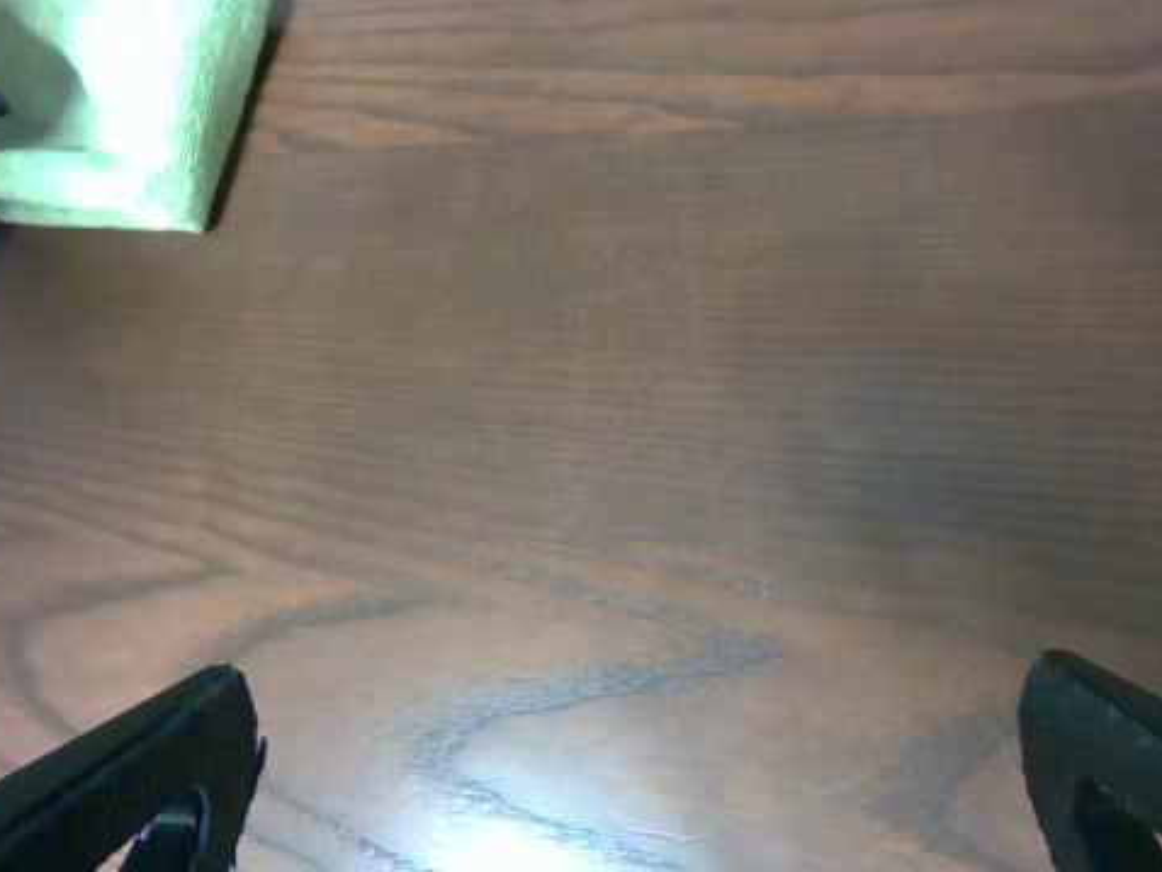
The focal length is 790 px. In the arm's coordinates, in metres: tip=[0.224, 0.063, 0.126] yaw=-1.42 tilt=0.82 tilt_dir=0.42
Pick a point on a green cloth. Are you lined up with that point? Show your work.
Green cloth: at (122, 74)
Going straight down, the gripper lands at: (755, 721)
Offset right in the picture ≈ -0.254 m
Offset up in the picture ≈ 0.262 m
Picture right, in the arm's axes = (cos(yaw), sin(yaw)) = (cos(-1.42), sin(-1.42)) = (0.150, -0.989)
Picture up, in the arm's axes = (-sin(yaw), cos(yaw)) = (0.989, 0.150)
Move = offset right × picture right + offset up × picture up = -0.254 × (0.150, -0.989) + 0.262 × (0.989, 0.150) = (0.221, 0.291) m
New position = tip + move = (0.224, 0.063) + (0.221, 0.291) = (0.445, 0.354) m
Length of the move = √(0.221² + 0.291²) = 0.365 m
Lined up (within 0.02 m)? 0.365 ≥ 0.02, so no
